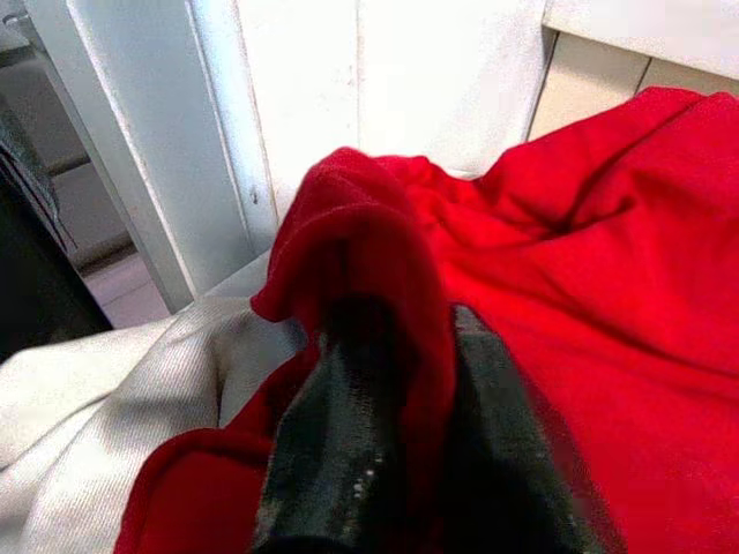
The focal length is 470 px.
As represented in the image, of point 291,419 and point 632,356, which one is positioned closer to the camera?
point 291,419

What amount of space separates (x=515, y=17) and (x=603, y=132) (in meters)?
0.177

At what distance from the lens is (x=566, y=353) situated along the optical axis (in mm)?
107

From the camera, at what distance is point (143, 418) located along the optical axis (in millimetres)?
119

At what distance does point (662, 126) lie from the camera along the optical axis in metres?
0.123

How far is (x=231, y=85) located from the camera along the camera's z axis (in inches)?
7.02

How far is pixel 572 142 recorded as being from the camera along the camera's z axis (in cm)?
13.1

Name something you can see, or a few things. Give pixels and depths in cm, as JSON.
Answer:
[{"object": "red fabric garment", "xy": [553, 289], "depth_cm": 11.5}]

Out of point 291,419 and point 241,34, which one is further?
point 241,34

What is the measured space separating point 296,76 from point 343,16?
3.1cm

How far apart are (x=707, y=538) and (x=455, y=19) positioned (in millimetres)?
234

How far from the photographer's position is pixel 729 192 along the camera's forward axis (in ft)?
0.350

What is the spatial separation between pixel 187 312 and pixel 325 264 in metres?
0.101

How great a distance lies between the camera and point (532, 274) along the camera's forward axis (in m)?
0.118

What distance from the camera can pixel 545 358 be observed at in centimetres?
10.4

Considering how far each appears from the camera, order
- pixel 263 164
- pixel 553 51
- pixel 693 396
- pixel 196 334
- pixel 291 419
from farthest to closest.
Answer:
pixel 553 51, pixel 263 164, pixel 196 334, pixel 693 396, pixel 291 419

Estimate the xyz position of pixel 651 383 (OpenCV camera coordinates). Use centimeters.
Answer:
(6.2, 2.5, 10.1)

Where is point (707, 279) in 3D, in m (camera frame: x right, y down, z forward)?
(0.079, 0.002, 0.108)
